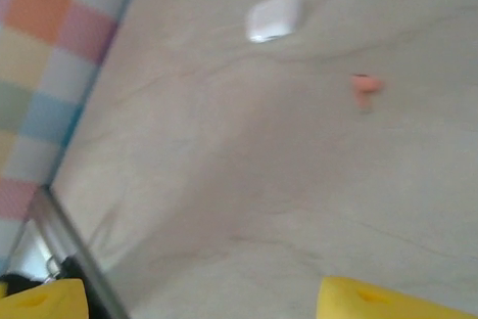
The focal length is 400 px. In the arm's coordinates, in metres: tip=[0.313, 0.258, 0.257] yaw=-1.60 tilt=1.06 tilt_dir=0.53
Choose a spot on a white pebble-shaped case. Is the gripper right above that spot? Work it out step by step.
White pebble-shaped case: pixel (274, 15)
Going straight down, the gripper lands at: (462, 301)
Error right in the picture ≈ -0.102 m
Error up in the picture ≈ 0.273 m
Picture right, in the arm's axes = (cos(yaw), sin(yaw)) = (cos(-1.60), sin(-1.60)) = (-0.029, -1.000)
Picture up, in the arm's axes = (-sin(yaw), cos(yaw)) = (1.000, -0.029)
Move = error right · picture right + error up · picture up = -0.102 · (-0.029, -1.000) + 0.273 · (1.000, -0.029) = (0.276, 0.094) m
New position = tip + move = (0.313, 0.258) + (0.276, 0.094) = (0.589, 0.352) m
Length of the move = √(0.276² + 0.094²) = 0.292 m
Lined up (within 0.02 m)? 0.292 ≥ 0.02, so no
